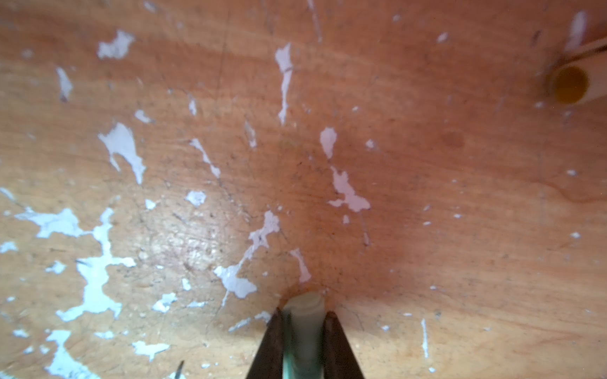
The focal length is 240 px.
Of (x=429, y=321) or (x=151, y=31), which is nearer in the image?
(x=151, y=31)

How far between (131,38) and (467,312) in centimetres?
16.3

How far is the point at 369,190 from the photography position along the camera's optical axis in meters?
0.09

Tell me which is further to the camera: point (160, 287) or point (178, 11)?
point (160, 287)

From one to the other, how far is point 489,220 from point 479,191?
0.01m

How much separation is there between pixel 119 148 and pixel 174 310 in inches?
2.45

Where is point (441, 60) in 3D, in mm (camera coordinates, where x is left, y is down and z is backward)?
(-47, -41, -81)

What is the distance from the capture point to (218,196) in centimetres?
8.7

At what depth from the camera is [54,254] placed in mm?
88

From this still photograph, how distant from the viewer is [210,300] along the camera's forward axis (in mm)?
96

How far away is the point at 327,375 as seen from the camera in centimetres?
7.1

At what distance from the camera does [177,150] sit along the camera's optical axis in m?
0.08

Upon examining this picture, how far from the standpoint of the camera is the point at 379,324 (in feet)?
0.34

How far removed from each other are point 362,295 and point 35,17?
0.14 metres

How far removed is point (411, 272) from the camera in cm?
10.0

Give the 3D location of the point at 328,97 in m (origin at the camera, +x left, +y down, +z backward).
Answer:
(-0.009, -0.029, -0.081)

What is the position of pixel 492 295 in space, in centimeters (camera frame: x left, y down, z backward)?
(-8.4, 4.4, -10.5)

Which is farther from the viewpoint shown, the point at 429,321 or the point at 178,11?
the point at 429,321

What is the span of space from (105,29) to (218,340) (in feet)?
0.37

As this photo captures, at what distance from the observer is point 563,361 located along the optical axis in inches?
4.61

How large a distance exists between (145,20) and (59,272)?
9.1cm
